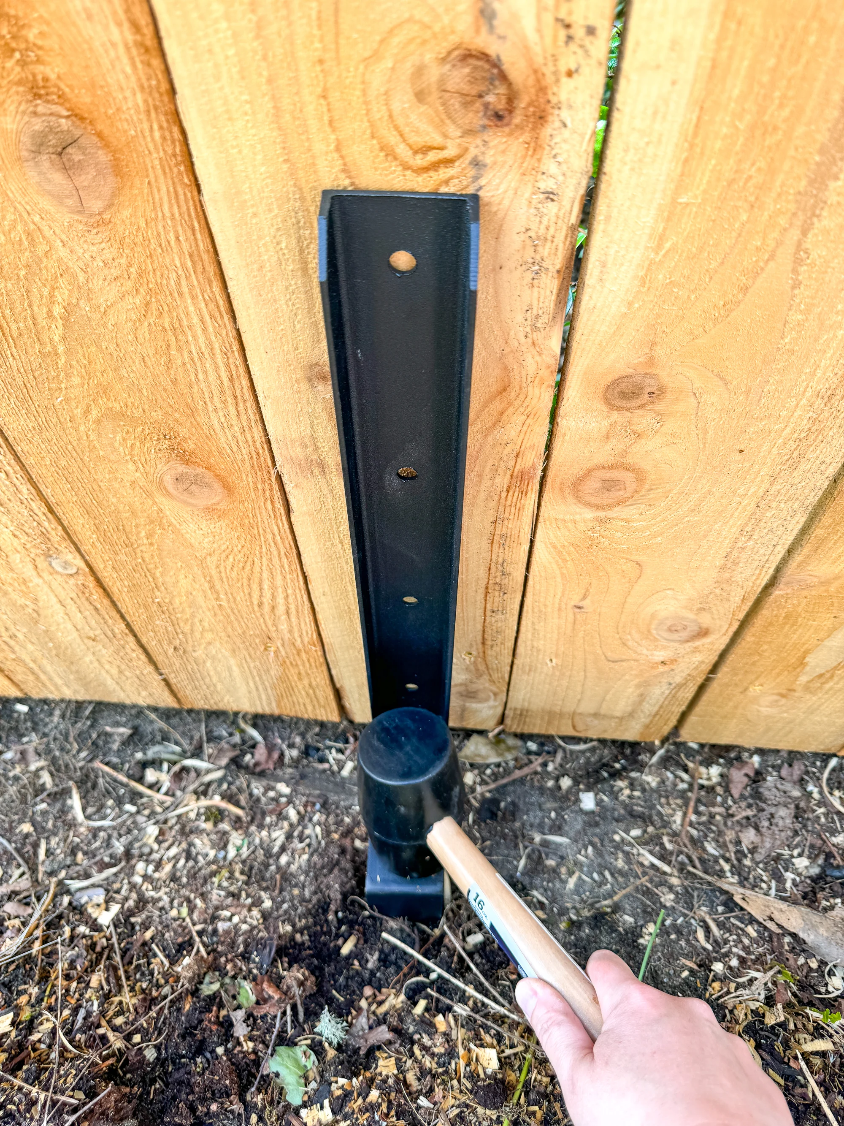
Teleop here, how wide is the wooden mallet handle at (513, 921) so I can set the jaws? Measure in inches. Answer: approx. 0.8 inches
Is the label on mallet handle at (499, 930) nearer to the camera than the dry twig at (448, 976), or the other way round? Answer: the label on mallet handle
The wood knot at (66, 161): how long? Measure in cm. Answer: approx. 4.7 centimeters
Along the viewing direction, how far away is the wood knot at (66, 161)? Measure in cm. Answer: approx. 34.1 centimeters
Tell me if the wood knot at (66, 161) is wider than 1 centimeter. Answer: yes
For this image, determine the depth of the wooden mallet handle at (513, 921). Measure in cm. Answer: approx. 42.7 centimeters
